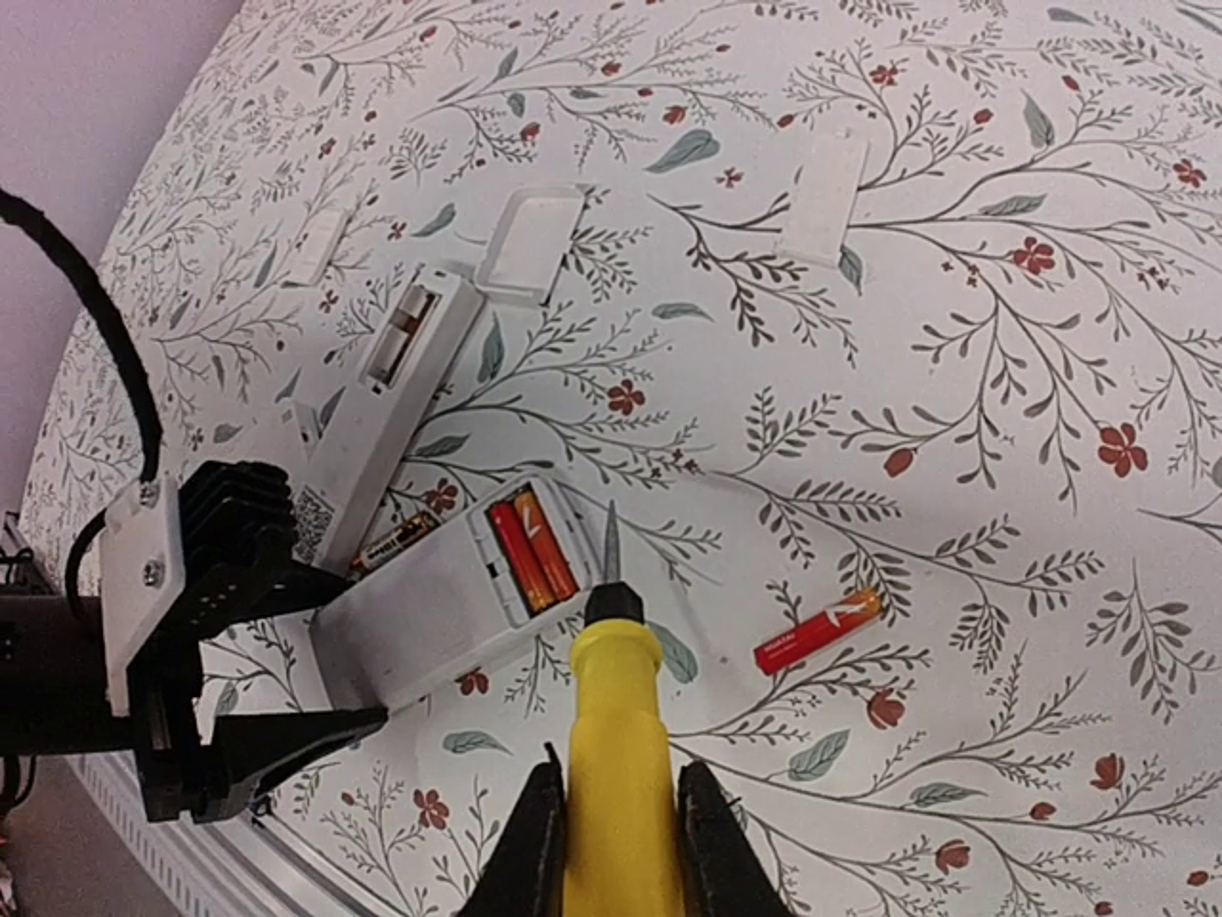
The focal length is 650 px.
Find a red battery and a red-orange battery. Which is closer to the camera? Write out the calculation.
Red battery: pixel (854, 610), depth ≈ 18.5 cm
Red-orange battery: pixel (527, 507), depth ≈ 23.3 cm
Compare the depths: 18.5 < 23.3
Closer to the camera: red battery
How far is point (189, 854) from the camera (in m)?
0.28
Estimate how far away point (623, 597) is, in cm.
13.9
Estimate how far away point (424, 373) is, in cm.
26.8
